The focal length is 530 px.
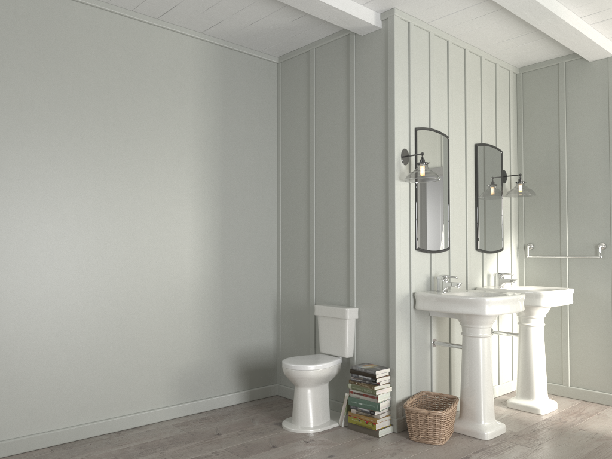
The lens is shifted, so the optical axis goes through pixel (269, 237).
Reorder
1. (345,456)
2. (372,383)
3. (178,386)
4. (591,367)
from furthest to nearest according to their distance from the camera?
(591,367)
(178,386)
(372,383)
(345,456)

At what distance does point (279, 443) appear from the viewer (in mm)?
3213

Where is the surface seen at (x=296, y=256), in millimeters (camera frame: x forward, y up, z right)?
(4176, -150, 219)

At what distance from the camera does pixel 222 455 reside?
3029 mm

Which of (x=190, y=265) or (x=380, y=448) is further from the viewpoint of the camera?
(x=190, y=265)

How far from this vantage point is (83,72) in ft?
10.9

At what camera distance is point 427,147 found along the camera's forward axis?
369 centimetres

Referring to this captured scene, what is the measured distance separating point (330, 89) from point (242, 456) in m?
2.59

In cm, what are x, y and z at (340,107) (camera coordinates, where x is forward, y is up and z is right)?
(385, 95, 53)

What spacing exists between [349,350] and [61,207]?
6.89 ft

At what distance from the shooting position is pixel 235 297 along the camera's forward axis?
407 centimetres

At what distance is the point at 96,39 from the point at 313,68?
62.8 inches

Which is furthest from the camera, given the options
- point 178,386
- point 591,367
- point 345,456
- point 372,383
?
point 591,367

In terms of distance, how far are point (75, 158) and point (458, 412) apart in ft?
10.5

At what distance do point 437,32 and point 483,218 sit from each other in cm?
146

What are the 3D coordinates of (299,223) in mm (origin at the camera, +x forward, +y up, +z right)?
(4160, 110, 237)

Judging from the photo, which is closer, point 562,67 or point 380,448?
point 380,448

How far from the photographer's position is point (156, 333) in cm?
363

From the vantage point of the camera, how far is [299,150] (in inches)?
165

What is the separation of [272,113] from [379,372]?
2.23 meters

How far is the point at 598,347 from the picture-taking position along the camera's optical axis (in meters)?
4.11

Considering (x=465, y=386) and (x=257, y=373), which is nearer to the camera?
(x=465, y=386)

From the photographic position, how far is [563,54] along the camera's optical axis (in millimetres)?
4308
